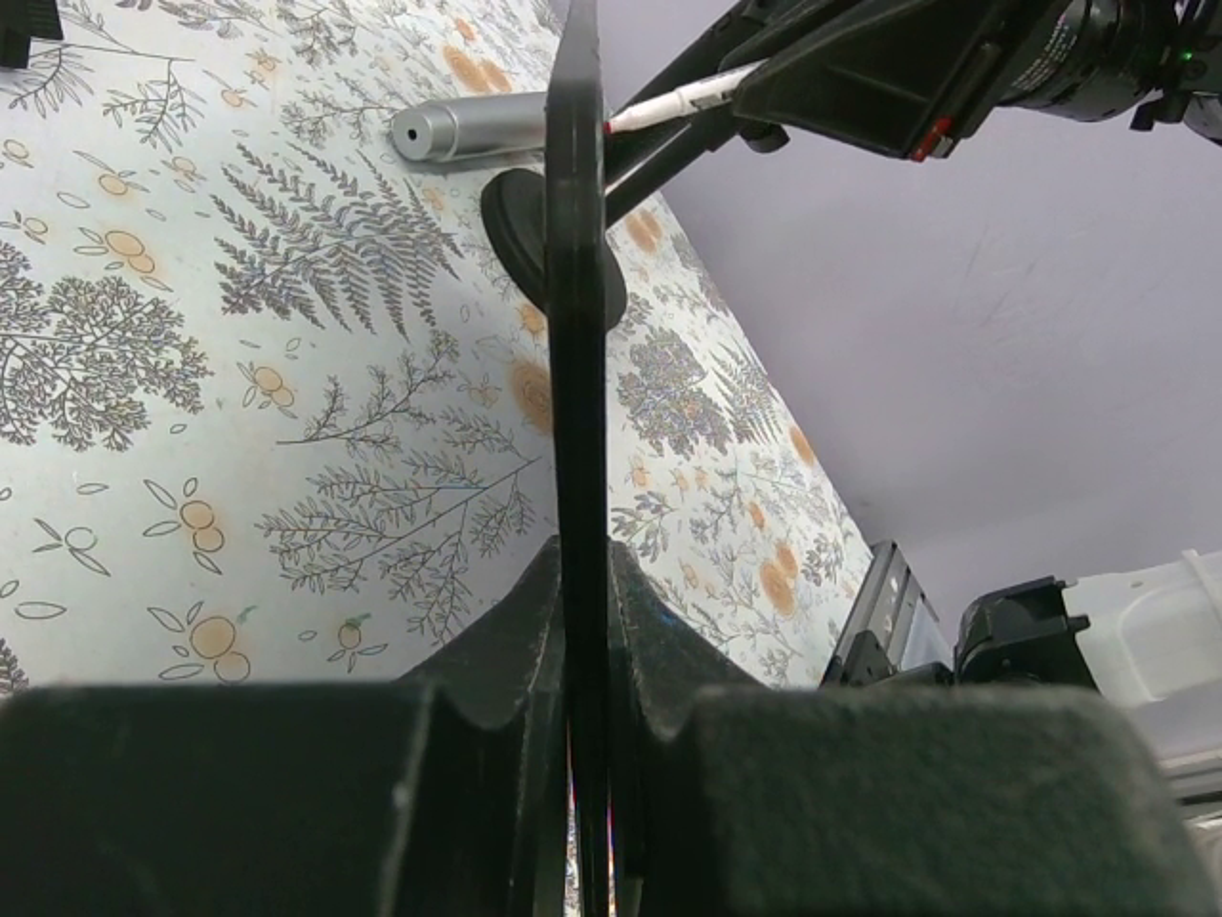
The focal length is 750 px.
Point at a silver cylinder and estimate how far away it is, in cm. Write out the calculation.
Position in the image: (478, 125)
Opposite edges: (466, 99), (473, 155)
Size in pixels = sqrt((473 - 466)^2 + (155 - 99)^2) = 56 px
Physical size: about 3.0 cm
Distance from the camera = focal length * physical size / size in pixels = 750 * 3.0 / 56 = 40.2 cm
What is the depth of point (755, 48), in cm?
28.7
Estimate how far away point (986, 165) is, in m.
0.631
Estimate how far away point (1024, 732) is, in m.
0.032
